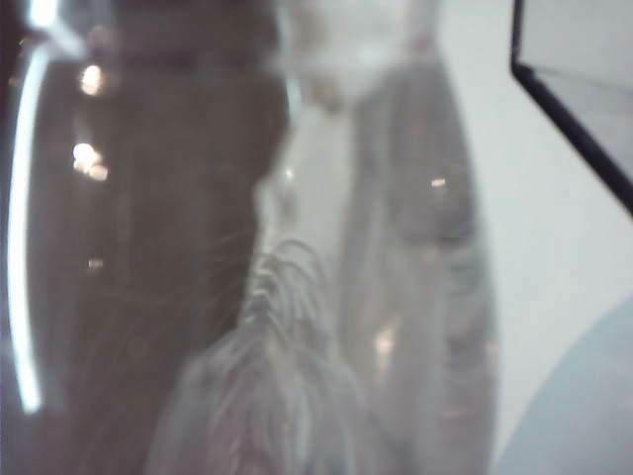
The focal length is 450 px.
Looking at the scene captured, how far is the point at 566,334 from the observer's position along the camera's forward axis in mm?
176

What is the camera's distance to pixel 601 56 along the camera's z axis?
157mm

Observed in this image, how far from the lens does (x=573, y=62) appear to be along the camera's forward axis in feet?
0.550

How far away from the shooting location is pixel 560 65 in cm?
17.3

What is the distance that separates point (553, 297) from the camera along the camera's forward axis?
0.180 m
